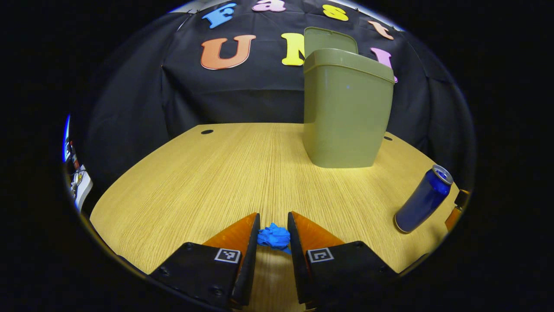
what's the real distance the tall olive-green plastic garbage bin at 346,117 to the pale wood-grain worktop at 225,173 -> 26 centimeters
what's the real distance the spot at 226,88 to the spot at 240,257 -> 72 centimeters
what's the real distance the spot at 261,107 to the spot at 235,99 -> 14 centimeters
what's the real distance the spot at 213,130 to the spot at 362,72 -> 57 centimeters
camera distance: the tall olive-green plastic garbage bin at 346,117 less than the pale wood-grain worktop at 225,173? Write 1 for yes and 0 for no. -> 1
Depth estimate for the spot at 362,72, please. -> 16 centimeters
